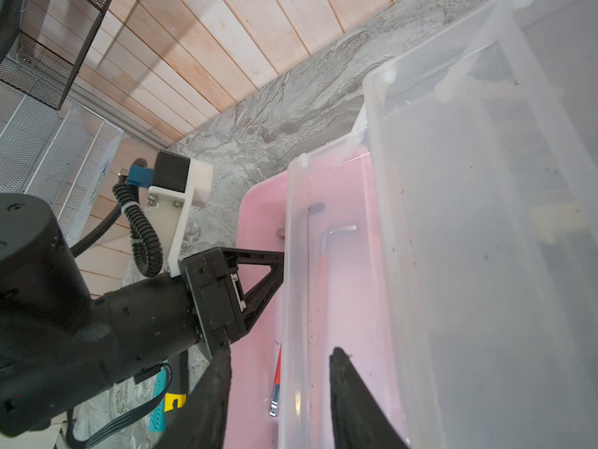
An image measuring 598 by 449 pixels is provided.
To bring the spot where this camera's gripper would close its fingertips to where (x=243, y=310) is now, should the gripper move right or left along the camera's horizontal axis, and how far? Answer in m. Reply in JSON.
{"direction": "left", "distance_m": 0.033}

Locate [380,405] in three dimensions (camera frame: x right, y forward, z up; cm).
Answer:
(4.4, 14.7, -9.4)

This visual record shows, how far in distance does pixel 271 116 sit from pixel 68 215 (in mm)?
502

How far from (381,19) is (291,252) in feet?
1.162

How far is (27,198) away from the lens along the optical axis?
110mm

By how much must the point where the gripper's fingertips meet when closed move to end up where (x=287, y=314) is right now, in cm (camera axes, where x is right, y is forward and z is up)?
(0.1, 8.1, -0.9)

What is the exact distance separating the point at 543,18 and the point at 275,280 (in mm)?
208

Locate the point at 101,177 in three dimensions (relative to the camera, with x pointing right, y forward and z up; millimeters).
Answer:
(-488, 572, 109)

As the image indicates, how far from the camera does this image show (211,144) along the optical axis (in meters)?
0.556

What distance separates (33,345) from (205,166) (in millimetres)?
142

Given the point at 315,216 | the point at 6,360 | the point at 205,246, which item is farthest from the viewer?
the point at 205,246

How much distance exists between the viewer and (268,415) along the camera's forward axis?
252mm

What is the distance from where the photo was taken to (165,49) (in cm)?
49.1

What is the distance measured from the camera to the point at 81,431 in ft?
1.597

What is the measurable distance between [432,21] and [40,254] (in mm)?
413

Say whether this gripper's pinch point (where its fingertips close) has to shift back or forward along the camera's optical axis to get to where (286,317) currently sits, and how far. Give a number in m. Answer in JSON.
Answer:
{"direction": "forward", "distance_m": 0.081}

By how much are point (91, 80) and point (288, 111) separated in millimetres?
563

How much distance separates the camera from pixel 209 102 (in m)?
0.604

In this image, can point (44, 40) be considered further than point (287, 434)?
Yes

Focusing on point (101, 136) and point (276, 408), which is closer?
point (276, 408)

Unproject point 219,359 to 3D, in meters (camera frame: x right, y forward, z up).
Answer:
(-0.027, 0.084, -0.043)

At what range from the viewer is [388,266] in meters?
0.109

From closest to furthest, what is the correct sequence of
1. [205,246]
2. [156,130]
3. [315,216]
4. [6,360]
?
[6,360] < [315,216] < [205,246] < [156,130]

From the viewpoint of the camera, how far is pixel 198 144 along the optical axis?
0.601m

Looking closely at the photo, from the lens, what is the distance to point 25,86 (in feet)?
1.449

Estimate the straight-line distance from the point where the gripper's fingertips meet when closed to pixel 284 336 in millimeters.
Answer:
80

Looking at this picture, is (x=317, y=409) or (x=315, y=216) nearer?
(x=317, y=409)
